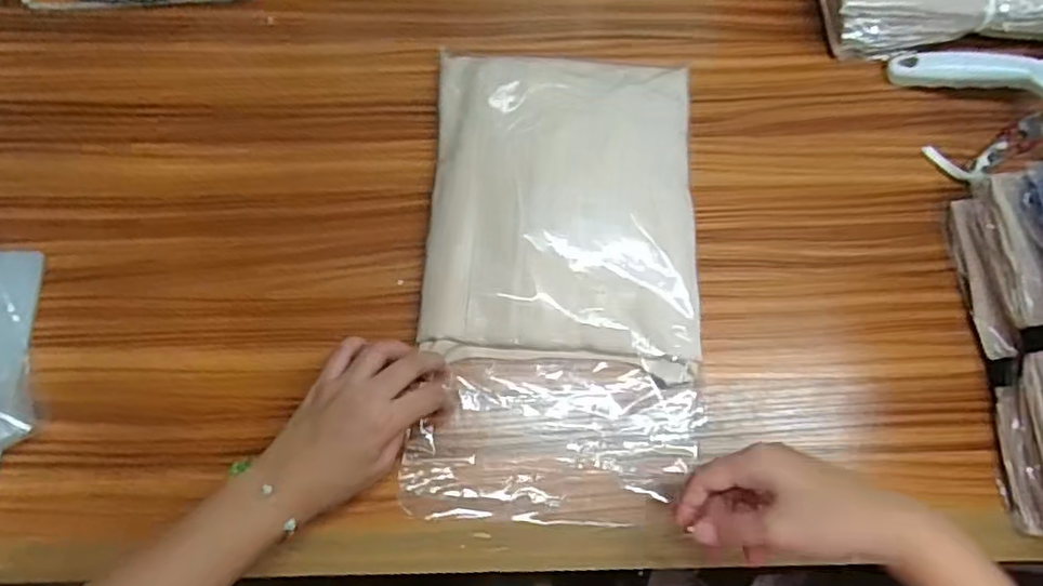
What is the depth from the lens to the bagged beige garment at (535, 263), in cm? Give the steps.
Opposite edges: (566, 57), (541, 524)
Real size across the view ~ 35.9 cm
Size in the image = sqrt((566 - 541)**2 + (524 - 57)**2) = 468 px
Focal length ~ 670 px
Depth = focal length * real size / size in the image = 670 * 35.9 / 468 = 51.4 cm
